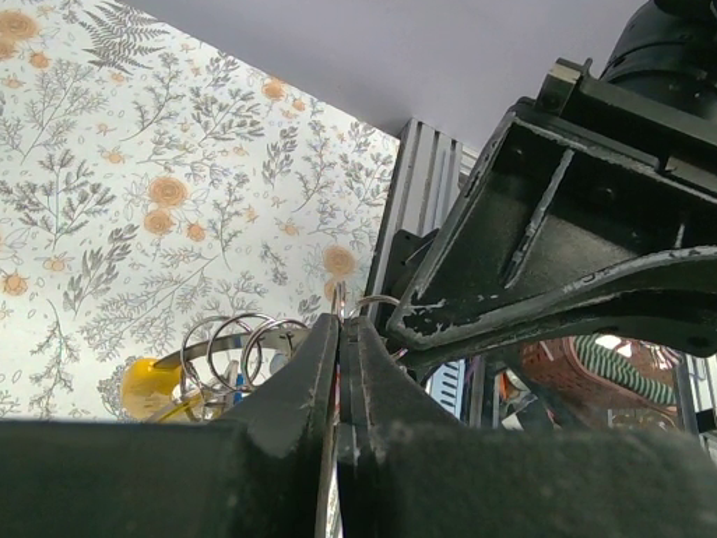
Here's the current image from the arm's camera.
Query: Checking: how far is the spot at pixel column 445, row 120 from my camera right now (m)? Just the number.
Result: 0.805
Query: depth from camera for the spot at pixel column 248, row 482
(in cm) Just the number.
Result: 4.0
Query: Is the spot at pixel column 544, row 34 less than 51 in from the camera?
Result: yes
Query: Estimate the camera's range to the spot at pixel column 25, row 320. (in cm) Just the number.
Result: 46.3
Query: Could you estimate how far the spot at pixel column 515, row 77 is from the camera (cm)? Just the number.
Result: 72.7
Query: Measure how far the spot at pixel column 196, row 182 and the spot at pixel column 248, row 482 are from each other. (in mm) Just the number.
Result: 597
